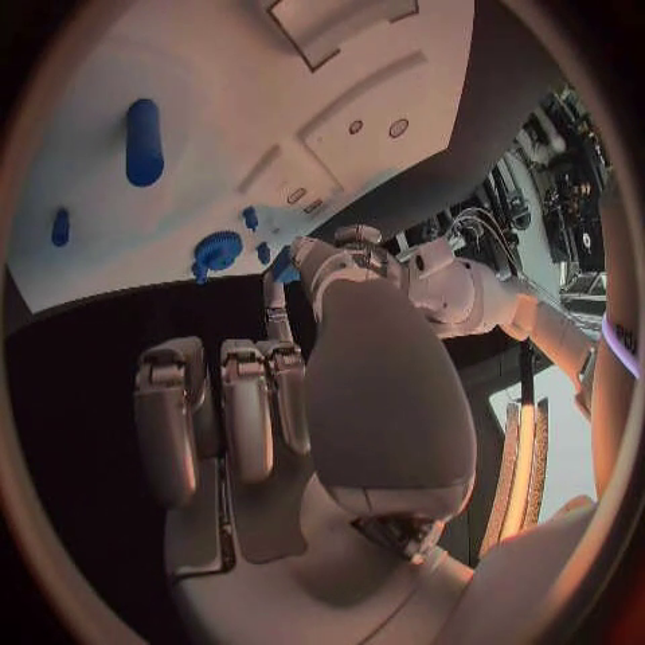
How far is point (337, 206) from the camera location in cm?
25.4

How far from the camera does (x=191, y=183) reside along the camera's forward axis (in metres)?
0.107

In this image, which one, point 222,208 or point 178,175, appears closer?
point 178,175

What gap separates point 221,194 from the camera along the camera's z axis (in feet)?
0.448

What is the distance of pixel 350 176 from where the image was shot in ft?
0.623

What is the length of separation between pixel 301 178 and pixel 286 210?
4.8 cm

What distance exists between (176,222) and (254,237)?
4.59 inches

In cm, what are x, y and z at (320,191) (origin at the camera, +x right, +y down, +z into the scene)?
(0.4, -12.4, 19.6)

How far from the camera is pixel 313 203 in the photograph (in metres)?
0.213

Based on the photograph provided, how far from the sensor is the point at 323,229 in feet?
1.032

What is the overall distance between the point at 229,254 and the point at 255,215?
5.7 cm

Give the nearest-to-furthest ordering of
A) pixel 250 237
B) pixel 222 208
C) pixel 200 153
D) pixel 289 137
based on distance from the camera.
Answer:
pixel 200 153 < pixel 289 137 < pixel 222 208 < pixel 250 237

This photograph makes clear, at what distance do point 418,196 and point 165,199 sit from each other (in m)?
0.429

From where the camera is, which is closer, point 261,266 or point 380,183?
point 380,183

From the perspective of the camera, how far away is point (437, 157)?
20.2 cm

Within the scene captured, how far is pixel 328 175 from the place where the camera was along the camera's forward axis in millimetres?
176

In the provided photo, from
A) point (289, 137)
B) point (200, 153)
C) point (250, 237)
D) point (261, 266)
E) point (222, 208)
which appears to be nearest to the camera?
point (200, 153)

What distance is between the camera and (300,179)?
16.2 centimetres

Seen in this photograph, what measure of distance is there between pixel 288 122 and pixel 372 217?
0.289m

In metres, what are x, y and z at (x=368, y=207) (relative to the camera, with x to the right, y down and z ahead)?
(0.095, -0.167, 0.302)

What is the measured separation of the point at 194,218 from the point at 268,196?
76 millimetres

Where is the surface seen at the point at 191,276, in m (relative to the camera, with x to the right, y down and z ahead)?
(-0.189, -0.054, 0.231)

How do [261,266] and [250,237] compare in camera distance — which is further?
[261,266]
